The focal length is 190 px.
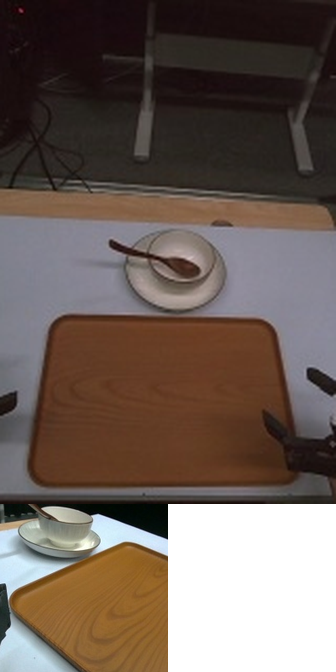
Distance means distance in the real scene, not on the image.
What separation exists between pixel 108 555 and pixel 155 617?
19.5cm

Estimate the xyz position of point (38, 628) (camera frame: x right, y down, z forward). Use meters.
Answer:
(-0.055, 0.048, 0.224)

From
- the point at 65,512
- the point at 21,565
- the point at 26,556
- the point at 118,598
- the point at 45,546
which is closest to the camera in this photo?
the point at 118,598

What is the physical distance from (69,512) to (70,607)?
27.2cm

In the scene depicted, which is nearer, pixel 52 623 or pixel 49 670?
pixel 49 670

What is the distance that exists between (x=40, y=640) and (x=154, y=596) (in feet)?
0.687

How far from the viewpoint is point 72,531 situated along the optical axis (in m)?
0.360

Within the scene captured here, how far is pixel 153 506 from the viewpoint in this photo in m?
1.118

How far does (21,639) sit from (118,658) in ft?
0.361

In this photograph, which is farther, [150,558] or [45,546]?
[150,558]

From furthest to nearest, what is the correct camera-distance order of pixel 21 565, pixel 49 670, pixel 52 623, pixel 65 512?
pixel 65 512 > pixel 21 565 > pixel 52 623 > pixel 49 670

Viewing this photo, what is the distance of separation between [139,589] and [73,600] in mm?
128

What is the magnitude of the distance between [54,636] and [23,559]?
19.3 centimetres

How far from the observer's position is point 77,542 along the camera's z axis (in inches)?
15.56

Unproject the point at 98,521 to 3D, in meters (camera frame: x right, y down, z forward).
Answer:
(0.052, -0.238, 0.657)

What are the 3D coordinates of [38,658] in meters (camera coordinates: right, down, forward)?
(-0.047, 0.073, 0.194)

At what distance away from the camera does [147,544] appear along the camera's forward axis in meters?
0.540

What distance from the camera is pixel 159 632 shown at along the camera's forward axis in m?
0.253

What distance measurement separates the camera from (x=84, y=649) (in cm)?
21.0

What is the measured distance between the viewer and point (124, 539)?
1.778 feet

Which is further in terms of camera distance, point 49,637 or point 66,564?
point 66,564

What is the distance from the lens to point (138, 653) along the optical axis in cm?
21.9

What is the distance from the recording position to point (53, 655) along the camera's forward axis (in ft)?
0.654
